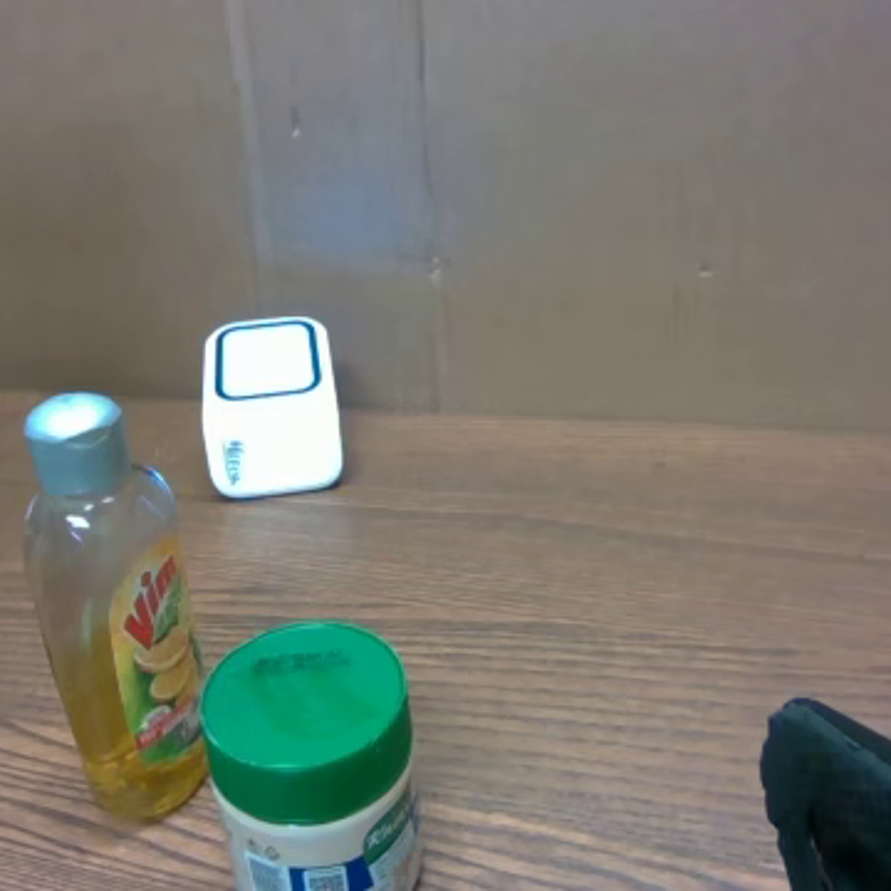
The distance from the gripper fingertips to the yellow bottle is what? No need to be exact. 20 centimetres
